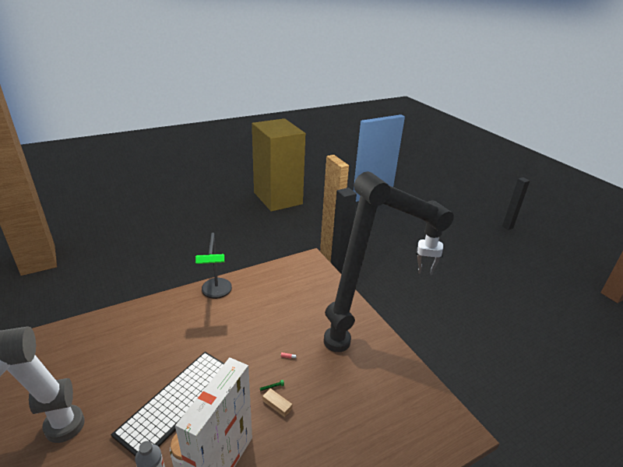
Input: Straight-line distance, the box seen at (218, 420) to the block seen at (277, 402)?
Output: Approximately 1 foot.
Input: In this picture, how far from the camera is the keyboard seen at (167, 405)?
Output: Approximately 4 feet.
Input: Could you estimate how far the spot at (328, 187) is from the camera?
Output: Approximately 9 feet.
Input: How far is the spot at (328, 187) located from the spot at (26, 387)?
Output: Approximately 6 feet.
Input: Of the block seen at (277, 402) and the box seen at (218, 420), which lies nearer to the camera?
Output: The box.
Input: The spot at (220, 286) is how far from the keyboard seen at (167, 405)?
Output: Approximately 2 feet.
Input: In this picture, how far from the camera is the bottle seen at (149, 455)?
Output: Approximately 3 feet.
